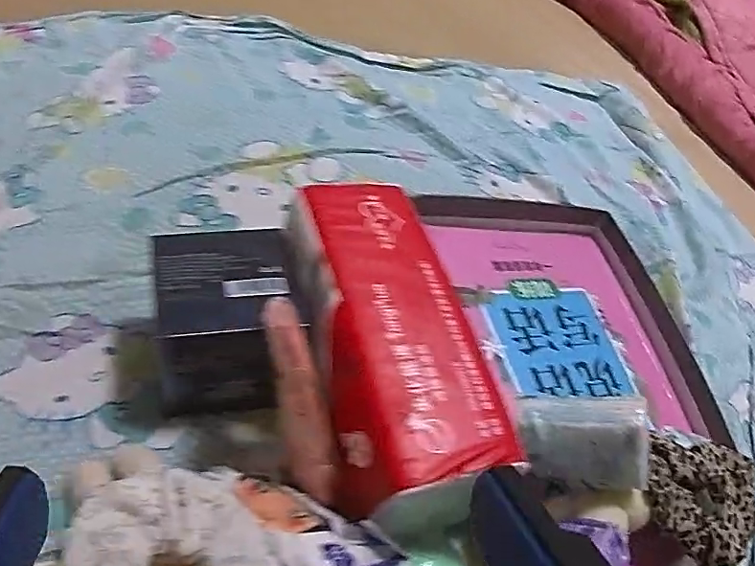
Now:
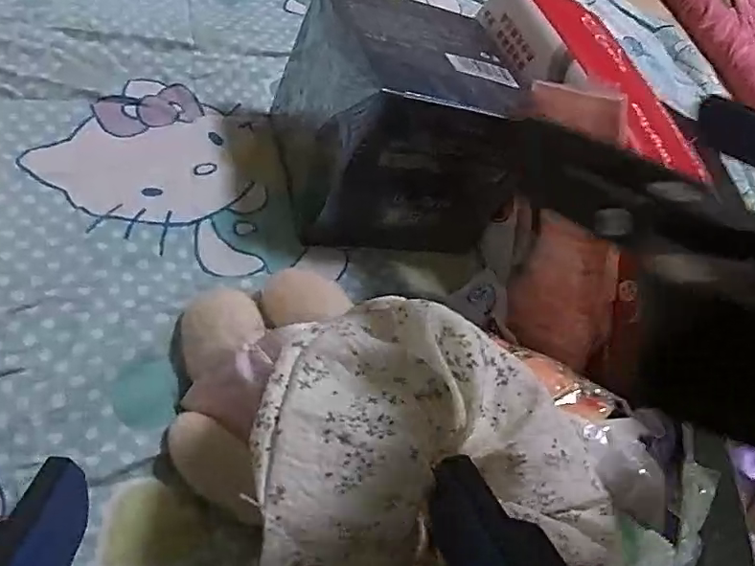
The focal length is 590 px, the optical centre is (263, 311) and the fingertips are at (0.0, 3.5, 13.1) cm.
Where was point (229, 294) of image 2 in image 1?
[93, 462]
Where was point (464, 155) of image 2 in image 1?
[235, 355]
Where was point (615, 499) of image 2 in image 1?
out of view
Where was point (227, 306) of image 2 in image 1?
[86, 471]
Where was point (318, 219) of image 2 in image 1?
[166, 402]
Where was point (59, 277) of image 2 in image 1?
[8, 457]
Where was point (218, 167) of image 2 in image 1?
[108, 372]
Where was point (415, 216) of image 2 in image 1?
[229, 393]
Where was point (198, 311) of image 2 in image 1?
[73, 474]
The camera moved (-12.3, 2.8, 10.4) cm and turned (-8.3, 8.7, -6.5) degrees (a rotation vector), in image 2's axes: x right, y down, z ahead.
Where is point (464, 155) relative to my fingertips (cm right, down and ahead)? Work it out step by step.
In image 1: (235, 355)
Lens distortion: significant, but it mostly cancels in the depth
Without the rotation = (235, 355) rotated by (8.3, -8.7, 6.5) degrees = (144, 261)
Parallax in x = 144 - 464 = -320 px
Pixels from centre = 144 - 263 = -119 px
Depth = (focal length × move right - pixels from centre × move ahead) / parallax = (590 × (-12.3) - (-119) × 10.4) / (-320) = (-7257 - (-1237.6)) / (-320) = -6019.4 / (-320) = 18.8 cm
Right of the camera ≈ 6.8 cm
Down from the camera ≈ -5.3 cm
From the fingertips = (right, down, depth) - fingertips = (6.8, -5.3, 18.8) - (0.0, 3.5, 13.1) = (6.8, -8.8, 5.7) cm
Would the fingertips close on that exact spot? no
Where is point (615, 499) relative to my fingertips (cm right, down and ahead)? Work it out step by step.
In image 1: out of view, so can't triangulate
Depth by eye ≈ 12.9 cm
Right of the camera ≈ 9.2 cm
Down from the camera ≈ 4.9 cm
From the fingertips = (right, down, depth) - fingertips = (9.2, 4.9, 12.9) - (0.0, 3.5, 13.1) = (9.2, 1.4, -0.2) cm
Would the fingertips close on that exact spot? no
